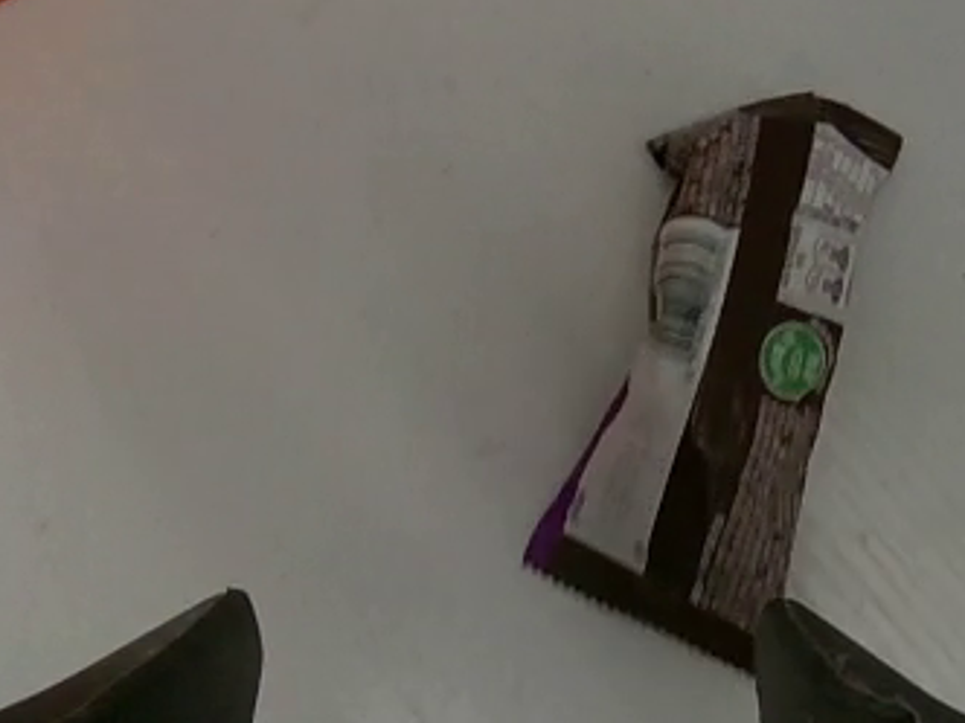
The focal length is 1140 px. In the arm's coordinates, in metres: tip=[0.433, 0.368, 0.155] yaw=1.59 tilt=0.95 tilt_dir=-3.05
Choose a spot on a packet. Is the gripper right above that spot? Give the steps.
Packet: pixel (672, 524)
Spot straight below the gripper: (585, 600)
Error right in the image ≈ 0.021 m
Error up in the image ≈ 0.018 m
Image right, in the arm's axes = (cos(yaw), sin(yaw)) = (cos(1.59), sin(1.59)) = (-0.019, 1.000)
Image up, in the arm's axes = (-sin(yaw), cos(yaw)) = (-1.000, -0.019)
Move = error right · image right + error up · image up = 0.021 · (-0.019, 1.000) + 0.018 · (-1.000, -0.019) = (-0.018, 0.021) m
Target = tip + move = (0.433, 0.368) + (-0.018, 0.021) = (0.415, 0.389) m
Length of the move = √((-0.018)² + 0.021²) = 0.028 m
Lined up (within 0.02 m)? 0.028 ≥ 0.02, so no
